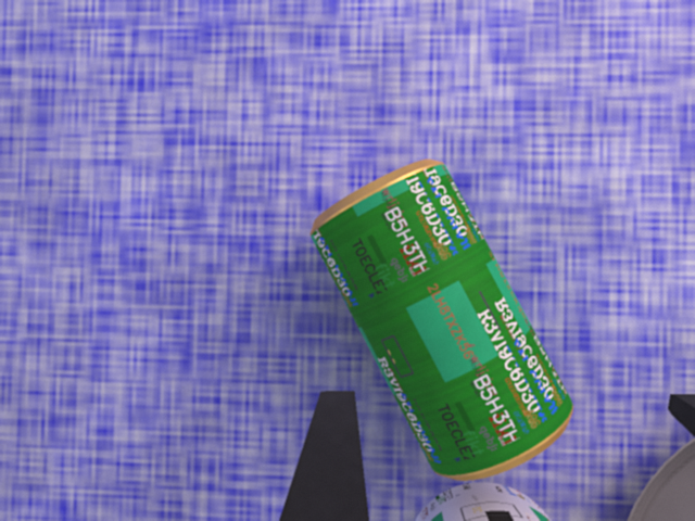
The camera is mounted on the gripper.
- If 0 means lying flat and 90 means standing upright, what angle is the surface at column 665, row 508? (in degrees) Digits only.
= 0
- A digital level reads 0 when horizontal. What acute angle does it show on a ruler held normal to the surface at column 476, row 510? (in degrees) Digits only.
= 2
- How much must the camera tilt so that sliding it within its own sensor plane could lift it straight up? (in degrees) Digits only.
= 87
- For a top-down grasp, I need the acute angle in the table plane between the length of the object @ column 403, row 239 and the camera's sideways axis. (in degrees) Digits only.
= 62
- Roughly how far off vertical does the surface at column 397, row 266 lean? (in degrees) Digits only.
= 78
